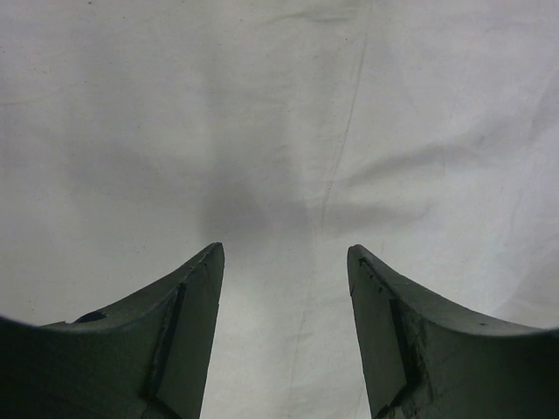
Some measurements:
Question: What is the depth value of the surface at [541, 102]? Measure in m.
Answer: 0.259 metres

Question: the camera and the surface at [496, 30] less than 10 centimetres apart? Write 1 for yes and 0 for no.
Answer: 0

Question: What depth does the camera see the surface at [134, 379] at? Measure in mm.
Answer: 65 millimetres

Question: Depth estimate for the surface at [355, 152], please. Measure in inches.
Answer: 8.6 inches

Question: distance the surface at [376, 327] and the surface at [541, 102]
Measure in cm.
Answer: 26.0 centimetres

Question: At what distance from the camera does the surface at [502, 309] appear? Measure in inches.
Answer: 11.5 inches

